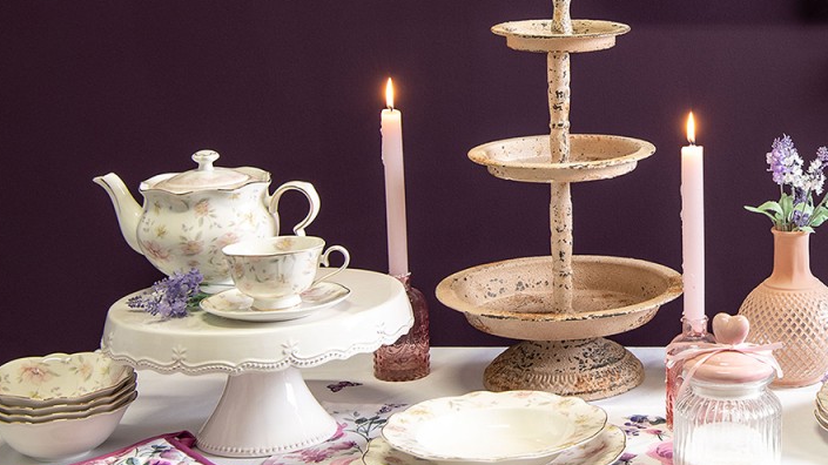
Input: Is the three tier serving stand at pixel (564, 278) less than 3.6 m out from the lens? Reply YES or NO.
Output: YES
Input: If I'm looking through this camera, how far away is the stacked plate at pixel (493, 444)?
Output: approx. 2.02 m
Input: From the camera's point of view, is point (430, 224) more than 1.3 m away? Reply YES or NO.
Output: YES
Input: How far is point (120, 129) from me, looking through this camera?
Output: approx. 2.55 m
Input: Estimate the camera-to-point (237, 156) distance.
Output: approx. 2.54 m
